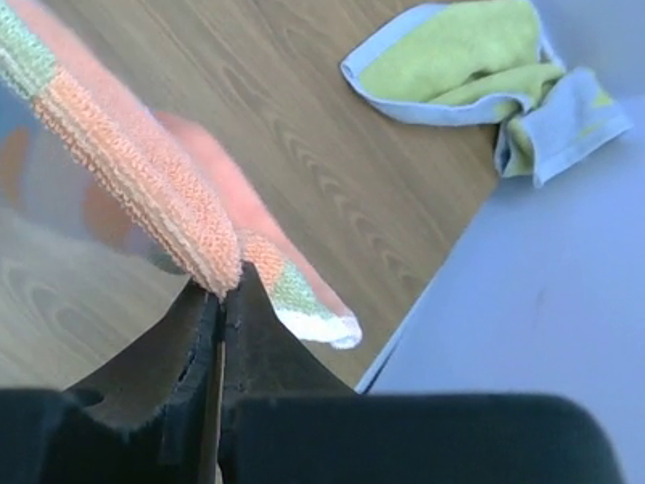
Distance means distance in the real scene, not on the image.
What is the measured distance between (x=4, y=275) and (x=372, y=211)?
1.022ft

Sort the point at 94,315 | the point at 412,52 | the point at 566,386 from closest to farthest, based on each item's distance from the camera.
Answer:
the point at 94,315 → the point at 566,386 → the point at 412,52

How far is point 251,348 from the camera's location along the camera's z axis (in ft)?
0.307

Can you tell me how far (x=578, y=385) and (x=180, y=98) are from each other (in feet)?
1.152

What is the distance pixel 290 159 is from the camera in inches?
20.14

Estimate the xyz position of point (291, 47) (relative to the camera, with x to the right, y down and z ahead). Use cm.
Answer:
(-2.4, -15.5, 49.8)

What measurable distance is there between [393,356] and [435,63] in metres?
0.265

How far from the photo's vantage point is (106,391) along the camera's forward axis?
0.246 feet

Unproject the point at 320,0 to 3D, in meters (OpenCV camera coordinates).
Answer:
(-0.001, -0.198, 0.510)

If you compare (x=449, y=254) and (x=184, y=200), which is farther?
(x=449, y=254)

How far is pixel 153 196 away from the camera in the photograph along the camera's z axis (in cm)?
12.3

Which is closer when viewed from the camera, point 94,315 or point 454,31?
point 94,315

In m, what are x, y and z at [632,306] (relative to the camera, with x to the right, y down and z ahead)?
(0.227, 0.046, 0.498)

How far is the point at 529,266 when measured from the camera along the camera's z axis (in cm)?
57.6

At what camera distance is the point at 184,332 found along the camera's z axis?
9.9cm

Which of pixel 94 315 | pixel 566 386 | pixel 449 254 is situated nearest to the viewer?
pixel 94 315

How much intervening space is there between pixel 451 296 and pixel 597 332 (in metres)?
0.135

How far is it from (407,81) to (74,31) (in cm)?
28.8

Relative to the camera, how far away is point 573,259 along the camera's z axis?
0.556 metres

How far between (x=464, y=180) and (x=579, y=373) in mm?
224

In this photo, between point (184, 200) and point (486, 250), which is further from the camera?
point (486, 250)

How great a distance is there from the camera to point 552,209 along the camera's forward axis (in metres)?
0.603

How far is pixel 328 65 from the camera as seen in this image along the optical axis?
0.523 m
